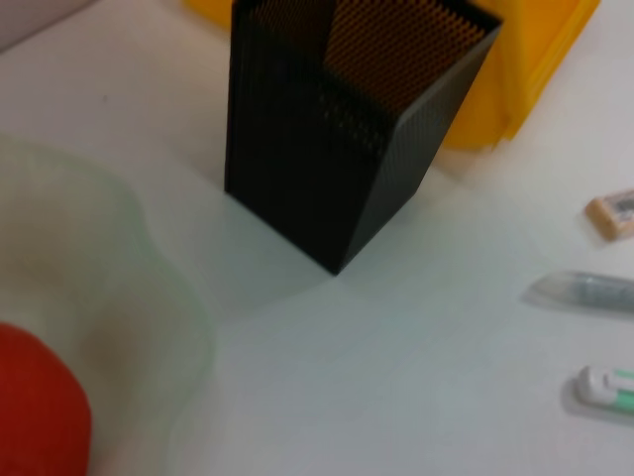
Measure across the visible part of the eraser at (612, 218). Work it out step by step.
Physical size ~ 2.5 cm
Edge pixels: (607, 195), (618, 239)
Size in the image = sqrt((618 - 607)**2 + (239 - 195)**2) = 45 px
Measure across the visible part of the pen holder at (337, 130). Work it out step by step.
Physical size ~ 10.1 cm
Edge pixels: (227, 129), (443, 139)
Size in the image = sqrt((443 - 227)**2 + (139 - 129)**2) = 216 px
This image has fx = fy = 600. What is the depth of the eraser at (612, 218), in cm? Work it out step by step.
Depth = focal length * physical size / size in the image = 600 * 2.5 / 45 = 33.3 cm
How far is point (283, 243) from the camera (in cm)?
30.2
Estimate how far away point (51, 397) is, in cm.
19.2
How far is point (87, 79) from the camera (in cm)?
34.0
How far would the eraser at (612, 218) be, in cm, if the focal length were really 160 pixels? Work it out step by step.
Depth = focal length * physical size / size in the image = 160 * 2.5 / 45 = 8.9 cm
